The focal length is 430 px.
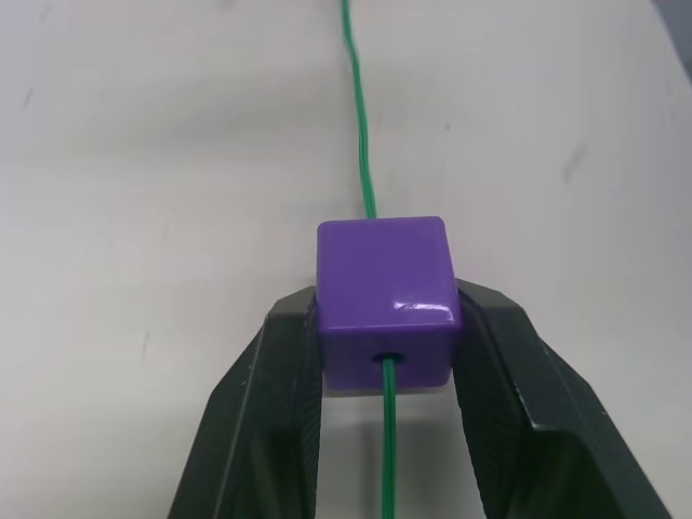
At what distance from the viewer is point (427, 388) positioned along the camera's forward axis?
0.097 m

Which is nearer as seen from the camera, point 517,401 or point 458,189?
point 517,401

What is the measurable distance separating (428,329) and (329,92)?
0.097 m

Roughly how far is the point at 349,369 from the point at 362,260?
2.3 cm

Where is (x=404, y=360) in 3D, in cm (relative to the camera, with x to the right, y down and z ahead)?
(1.2, 2.1, 8.7)

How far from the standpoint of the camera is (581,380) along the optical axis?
63 mm

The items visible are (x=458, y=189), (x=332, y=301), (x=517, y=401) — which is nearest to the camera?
(x=517, y=401)

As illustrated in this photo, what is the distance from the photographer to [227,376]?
0.068m

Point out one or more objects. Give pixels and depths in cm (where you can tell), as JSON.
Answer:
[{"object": "green lace", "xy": [361, 129]}, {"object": "purple block", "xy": [384, 297], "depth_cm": 8.2}]

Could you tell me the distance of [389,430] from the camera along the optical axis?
91 mm

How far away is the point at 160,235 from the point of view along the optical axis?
0.413ft

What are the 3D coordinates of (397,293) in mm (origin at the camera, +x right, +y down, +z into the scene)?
(10, 7, 83)

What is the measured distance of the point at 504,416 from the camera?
6.3 cm

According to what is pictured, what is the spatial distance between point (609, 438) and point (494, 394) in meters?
0.016

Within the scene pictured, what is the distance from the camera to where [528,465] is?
2.36 inches

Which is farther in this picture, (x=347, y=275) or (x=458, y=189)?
(x=458, y=189)

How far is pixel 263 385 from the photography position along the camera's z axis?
0.064 meters
